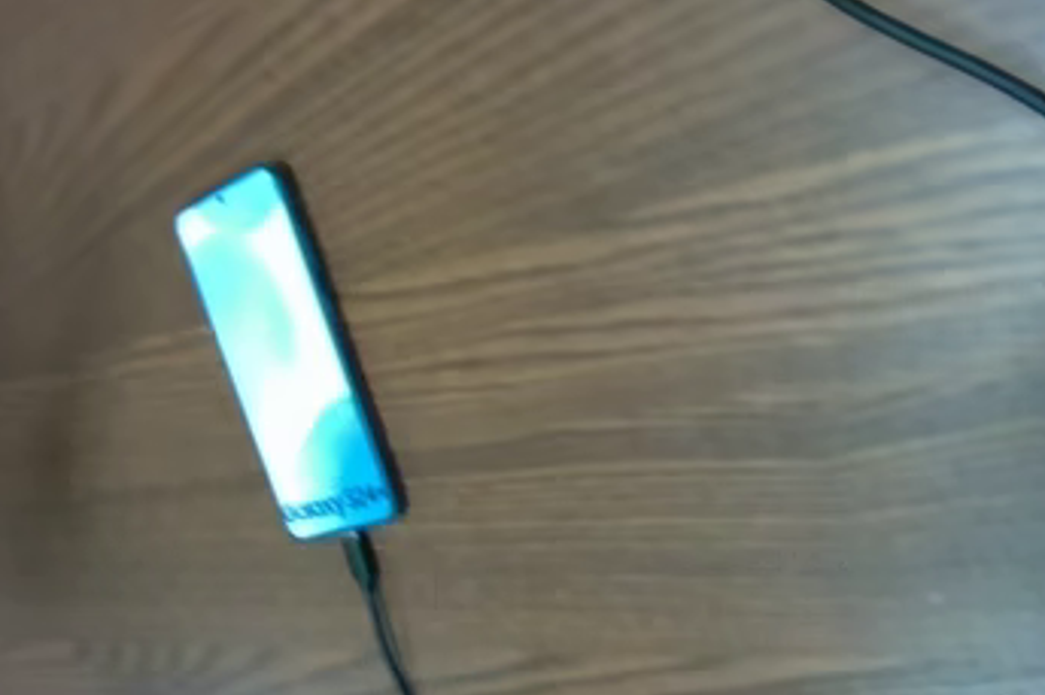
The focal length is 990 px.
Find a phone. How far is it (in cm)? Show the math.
Position in the image: (244, 232)
Endpoints: (226, 184), (348, 530)
Size in the image = sqrt((348 - 226)^2 + (530 - 184)^2) = 367 px
True size ≈ 15.7 cm
Distance from the camera = focal length * true size / size in the image = 990 * 15.7 / 367 = 42.4 cm
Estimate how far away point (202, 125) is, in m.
0.428
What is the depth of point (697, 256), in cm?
32.9
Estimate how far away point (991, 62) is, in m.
0.270
